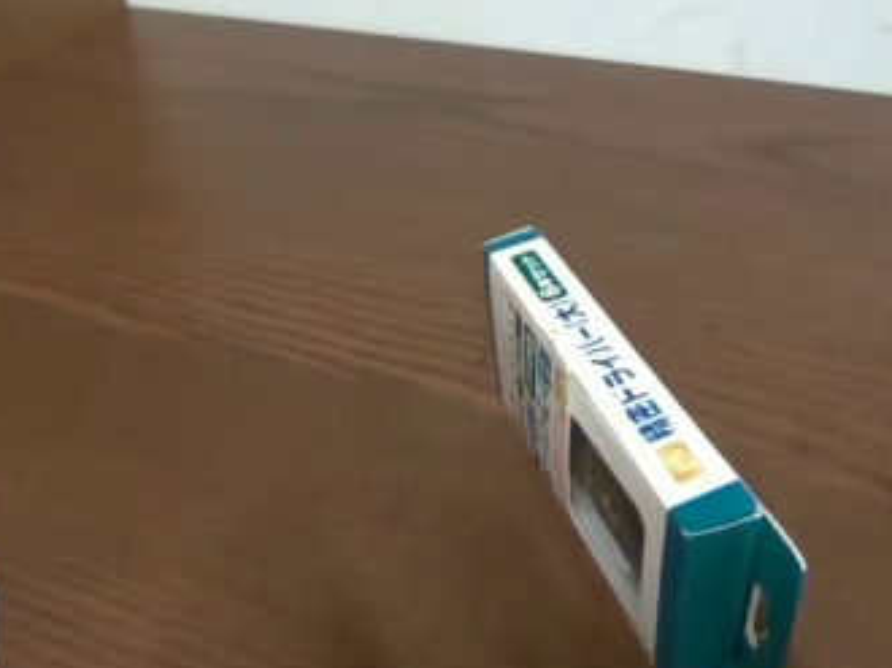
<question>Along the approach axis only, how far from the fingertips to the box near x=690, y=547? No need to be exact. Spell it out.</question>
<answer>nine centimetres</answer>
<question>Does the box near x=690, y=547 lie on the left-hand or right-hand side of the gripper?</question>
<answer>right</answer>
